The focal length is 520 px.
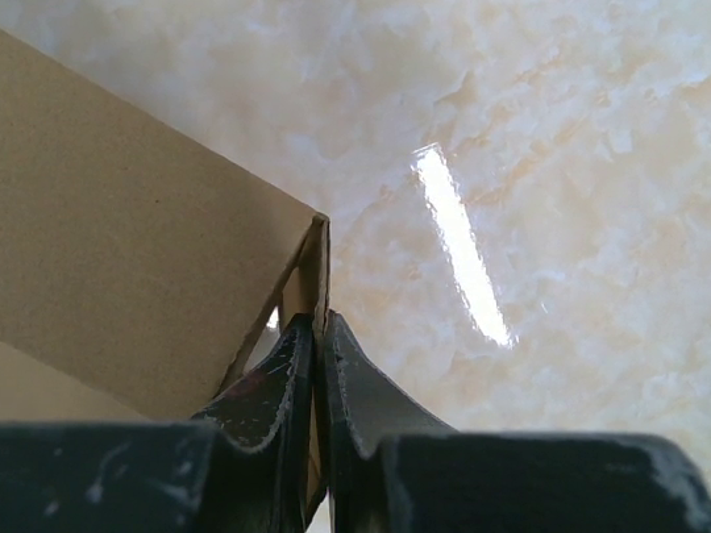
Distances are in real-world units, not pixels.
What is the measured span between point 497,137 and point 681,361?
0.606 feet

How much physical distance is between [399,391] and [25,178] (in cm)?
11.2

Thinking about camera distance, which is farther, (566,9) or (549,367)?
(549,367)

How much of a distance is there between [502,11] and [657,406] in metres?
0.261

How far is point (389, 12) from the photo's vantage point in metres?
0.284

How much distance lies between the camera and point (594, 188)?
31.0 cm

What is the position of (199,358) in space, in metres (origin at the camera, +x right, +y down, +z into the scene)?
(-0.041, 0.024, 0.134)

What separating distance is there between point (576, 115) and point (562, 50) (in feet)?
0.123

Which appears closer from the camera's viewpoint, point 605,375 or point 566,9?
point 566,9

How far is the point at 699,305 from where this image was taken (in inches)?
12.89

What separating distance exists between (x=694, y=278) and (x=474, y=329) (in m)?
0.141

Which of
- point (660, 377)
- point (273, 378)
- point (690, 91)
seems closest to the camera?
point (273, 378)

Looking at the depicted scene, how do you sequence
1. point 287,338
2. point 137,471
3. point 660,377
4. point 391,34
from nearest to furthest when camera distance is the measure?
point 137,471 < point 287,338 < point 391,34 < point 660,377

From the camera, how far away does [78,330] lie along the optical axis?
0.133 metres

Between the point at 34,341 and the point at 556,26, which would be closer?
the point at 34,341

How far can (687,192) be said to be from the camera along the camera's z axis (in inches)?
12.44

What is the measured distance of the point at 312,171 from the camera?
0.961 ft

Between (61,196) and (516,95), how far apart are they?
0.251 m

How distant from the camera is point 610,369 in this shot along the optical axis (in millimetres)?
328

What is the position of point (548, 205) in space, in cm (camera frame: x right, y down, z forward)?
(11.4, -3.6, 30.9)

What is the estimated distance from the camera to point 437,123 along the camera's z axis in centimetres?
29.6

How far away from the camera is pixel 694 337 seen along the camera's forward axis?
13.00 inches

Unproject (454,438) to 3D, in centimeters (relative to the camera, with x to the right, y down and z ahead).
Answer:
(0.6, 1.1, 3.4)
